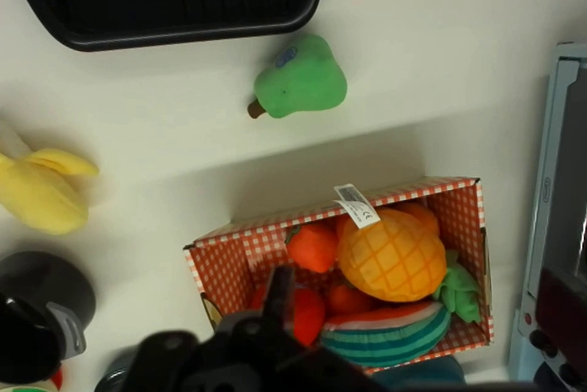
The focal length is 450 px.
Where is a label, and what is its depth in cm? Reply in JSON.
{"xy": [353, 201], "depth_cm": 36.7}
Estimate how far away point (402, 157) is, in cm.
48.5
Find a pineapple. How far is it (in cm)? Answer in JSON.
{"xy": [391, 252], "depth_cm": 37.4}
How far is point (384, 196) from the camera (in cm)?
40.6
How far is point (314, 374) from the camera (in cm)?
9.0
